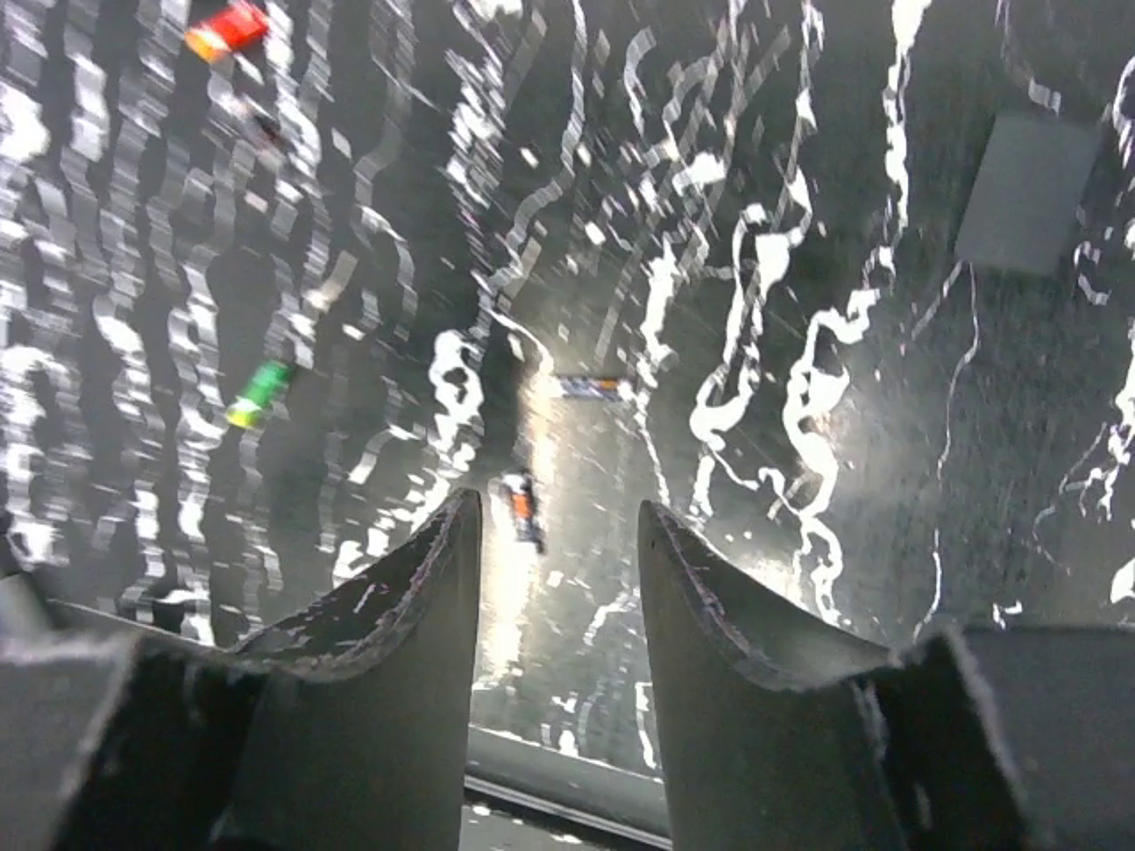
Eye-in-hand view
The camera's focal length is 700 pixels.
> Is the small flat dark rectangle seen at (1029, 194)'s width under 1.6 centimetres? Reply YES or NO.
NO
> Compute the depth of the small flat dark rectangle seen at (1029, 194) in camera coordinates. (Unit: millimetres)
268
